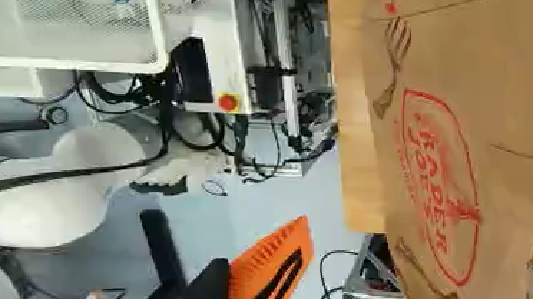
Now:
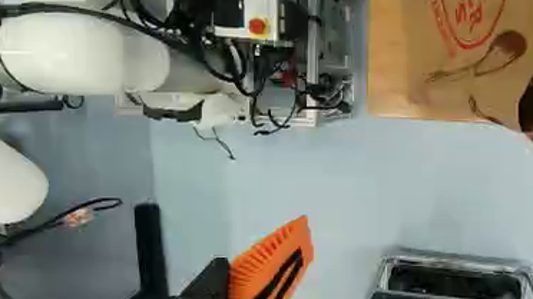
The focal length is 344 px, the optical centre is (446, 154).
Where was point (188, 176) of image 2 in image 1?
hidden
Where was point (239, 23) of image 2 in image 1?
[209, 98]
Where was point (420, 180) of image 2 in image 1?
hidden
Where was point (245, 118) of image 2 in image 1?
[231, 170]
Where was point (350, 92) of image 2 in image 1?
[336, 108]
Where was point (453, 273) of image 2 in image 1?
hidden
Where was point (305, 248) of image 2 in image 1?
on the gripper
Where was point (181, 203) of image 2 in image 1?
[184, 208]
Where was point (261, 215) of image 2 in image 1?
[262, 217]
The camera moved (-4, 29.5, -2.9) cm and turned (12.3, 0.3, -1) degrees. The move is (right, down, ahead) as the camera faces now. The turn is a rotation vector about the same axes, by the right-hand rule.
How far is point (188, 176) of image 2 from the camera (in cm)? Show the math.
Match in image 1: hidden, so can't triangulate
Estimated depth: about 129.6 cm
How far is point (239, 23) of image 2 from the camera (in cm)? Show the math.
Match in image 1: (209, 98)
Lens distortion: small
Corrected for the turn = (209, 98) rotated by (-12.3, -0.3, 1) degrees = (210, 168)
Disparity in y = 168 - 23 = 145 px
Pixels from centre = 168 - 154 = 14 px
Depth = (focal length * move down - pixels from centre * move ahead) / disparity = (344 * 29.5 - 14 * (-2.9)) / 145 = (10148 - (-40.6)) / 145 = 10188.6 / 145 = 70.3 cm
